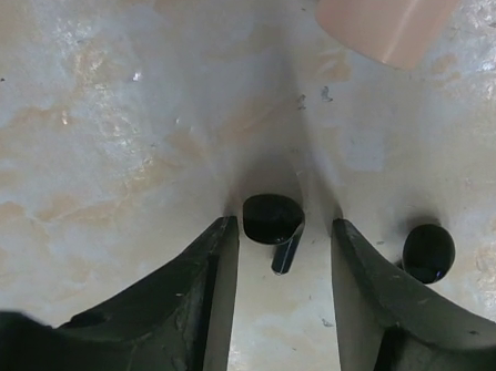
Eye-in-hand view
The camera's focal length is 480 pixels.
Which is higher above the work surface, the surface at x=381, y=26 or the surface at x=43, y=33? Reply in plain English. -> Of the surface at x=381, y=26 and the surface at x=43, y=33, the surface at x=381, y=26 is higher.
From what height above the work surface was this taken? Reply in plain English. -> The camera is 120 mm above the work surface.
